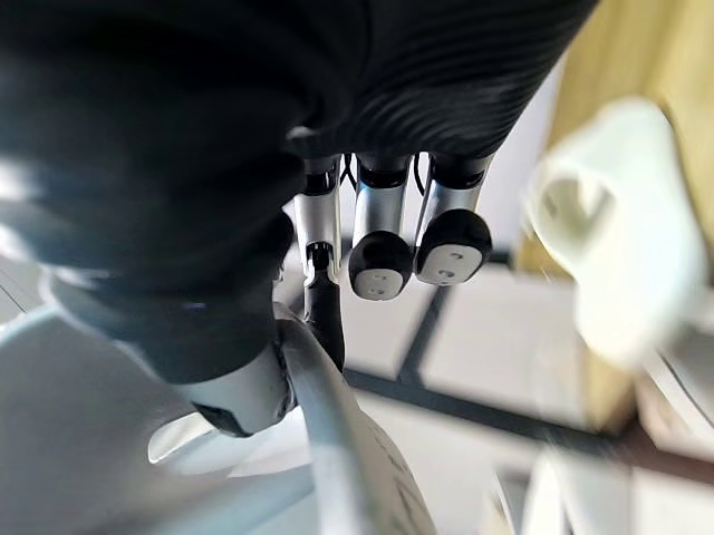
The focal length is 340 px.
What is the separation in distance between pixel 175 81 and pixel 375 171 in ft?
0.27

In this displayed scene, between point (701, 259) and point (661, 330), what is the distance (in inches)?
1.84

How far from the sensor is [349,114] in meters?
0.06

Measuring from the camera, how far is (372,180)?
118mm

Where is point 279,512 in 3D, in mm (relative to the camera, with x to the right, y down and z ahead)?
(-16, 55, 81)

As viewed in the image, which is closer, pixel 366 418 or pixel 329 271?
pixel 366 418

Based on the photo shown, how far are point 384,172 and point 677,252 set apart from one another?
18.2 centimetres

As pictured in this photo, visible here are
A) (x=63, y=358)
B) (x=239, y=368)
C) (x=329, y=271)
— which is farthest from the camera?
(x=329, y=271)

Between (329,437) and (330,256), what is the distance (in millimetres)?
88

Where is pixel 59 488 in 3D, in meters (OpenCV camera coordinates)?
(-0.072, 0.051, 0.082)

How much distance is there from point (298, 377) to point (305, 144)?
5.0 centimetres

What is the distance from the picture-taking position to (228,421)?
0.07 m

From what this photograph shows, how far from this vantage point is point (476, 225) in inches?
4.51

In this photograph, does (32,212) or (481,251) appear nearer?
(32,212)

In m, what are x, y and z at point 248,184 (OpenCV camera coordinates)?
(-0.015, -0.015, 0.050)

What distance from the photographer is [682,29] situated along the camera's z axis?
0.622 feet

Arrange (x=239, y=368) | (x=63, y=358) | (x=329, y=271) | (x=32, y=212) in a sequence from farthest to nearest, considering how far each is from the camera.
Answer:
(x=329, y=271)
(x=63, y=358)
(x=239, y=368)
(x=32, y=212)

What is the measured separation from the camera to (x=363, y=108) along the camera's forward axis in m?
0.06

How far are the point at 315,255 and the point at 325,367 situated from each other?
0.07 metres

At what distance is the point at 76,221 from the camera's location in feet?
0.14

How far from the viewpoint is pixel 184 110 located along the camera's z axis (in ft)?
0.13

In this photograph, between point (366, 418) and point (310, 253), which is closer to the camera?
point (366, 418)

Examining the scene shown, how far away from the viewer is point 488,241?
0.377 ft
